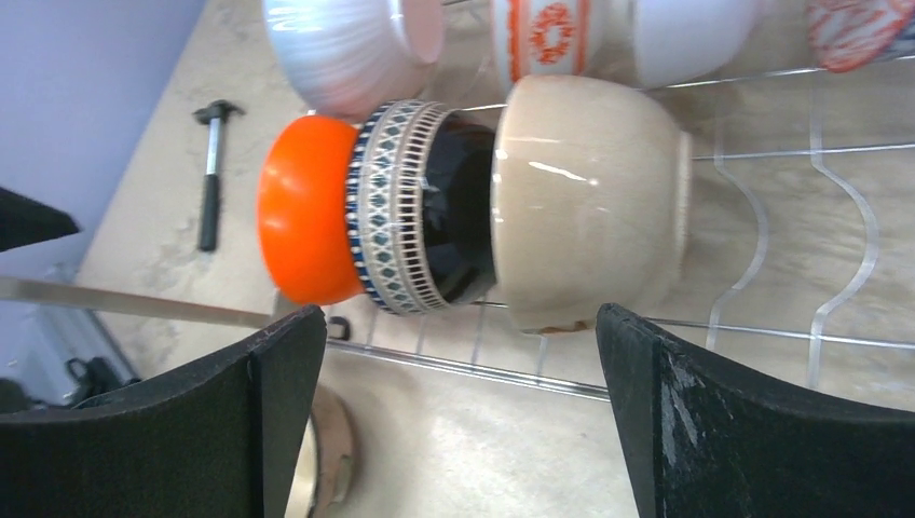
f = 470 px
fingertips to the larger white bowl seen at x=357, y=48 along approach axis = 14.6 centimetres
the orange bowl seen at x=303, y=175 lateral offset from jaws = left 7.4 centimetres
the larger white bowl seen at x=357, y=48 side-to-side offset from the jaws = left 5.2 centimetres
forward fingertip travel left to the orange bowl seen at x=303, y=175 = 8.7 centimetres
